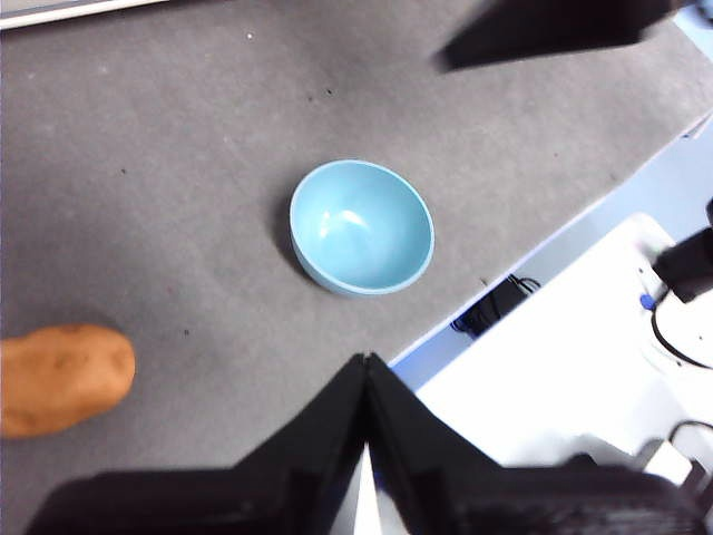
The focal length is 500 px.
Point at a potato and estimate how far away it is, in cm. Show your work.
Pixel: (65, 372)
Edges: (67, 326), (67, 427)
Apparent span = 427 - 326 = 101 px
Actual span: about 6.2 cm
Depth = focal length * actual span / apparent span = 500 * 6.2 / 101 = 30.7 cm
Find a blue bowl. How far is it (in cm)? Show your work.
Pixel: (360, 222)
Edges: (291, 227), (432, 227)
Apparent span = 432 - 291 = 141 px
Actual span: about 11.7 cm
Depth = focal length * actual span / apparent span = 500 * 11.7 / 141 = 41.5 cm
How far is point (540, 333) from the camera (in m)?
0.478
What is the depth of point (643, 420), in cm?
47.1
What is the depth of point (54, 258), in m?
0.369
